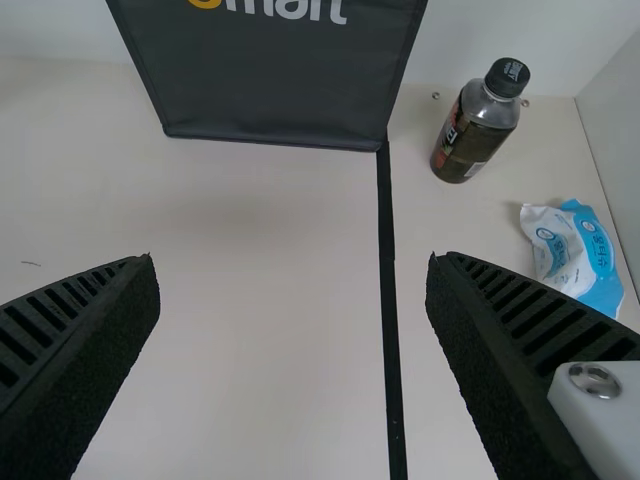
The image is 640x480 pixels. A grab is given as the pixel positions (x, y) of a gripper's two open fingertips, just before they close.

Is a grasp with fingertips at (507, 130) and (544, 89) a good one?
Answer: No

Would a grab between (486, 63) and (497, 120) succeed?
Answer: Yes

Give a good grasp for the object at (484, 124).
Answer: [[461, 68], [536, 96]]

